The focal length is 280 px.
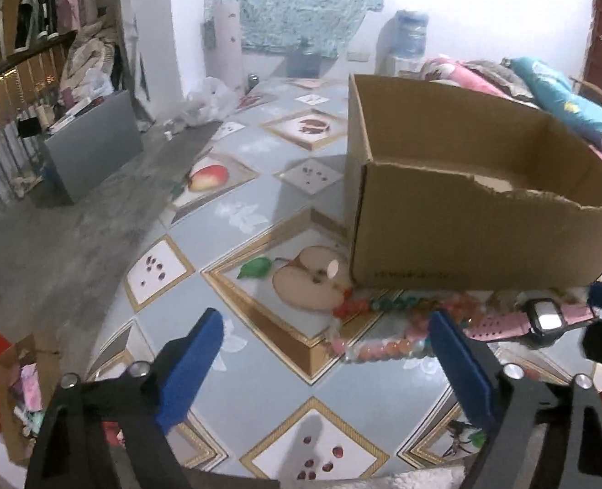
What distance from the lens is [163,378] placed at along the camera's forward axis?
66 mm

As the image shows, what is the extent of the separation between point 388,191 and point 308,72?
6.995 feet

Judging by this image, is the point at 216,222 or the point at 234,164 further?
the point at 234,164

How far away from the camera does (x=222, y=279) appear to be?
0.758ft

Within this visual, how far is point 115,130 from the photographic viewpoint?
120.1 centimetres

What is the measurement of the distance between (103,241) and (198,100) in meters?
1.089

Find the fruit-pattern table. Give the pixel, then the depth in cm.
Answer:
(250, 393), 16.8 cm

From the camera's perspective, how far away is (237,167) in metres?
0.346

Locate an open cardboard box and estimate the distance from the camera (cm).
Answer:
(483, 242), 16.4 cm

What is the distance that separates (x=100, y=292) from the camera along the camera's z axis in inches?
30.46

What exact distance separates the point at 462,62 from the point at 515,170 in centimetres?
75.4

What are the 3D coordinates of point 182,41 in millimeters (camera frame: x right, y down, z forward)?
(-806, -1309, 1364)

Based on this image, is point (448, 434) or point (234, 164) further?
point (234, 164)

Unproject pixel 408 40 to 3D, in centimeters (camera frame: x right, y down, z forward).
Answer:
(74.3, -147.3, 152.4)

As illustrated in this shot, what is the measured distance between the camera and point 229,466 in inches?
5.21

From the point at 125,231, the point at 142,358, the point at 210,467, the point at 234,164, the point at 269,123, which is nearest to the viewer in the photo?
the point at 210,467

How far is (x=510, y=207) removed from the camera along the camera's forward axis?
13.7 cm

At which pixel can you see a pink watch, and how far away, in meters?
(544,320), 0.166 meters

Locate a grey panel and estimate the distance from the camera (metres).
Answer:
[94,151], 1.127 metres

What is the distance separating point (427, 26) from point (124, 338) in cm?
238.6

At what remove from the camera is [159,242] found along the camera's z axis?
26.1 centimetres
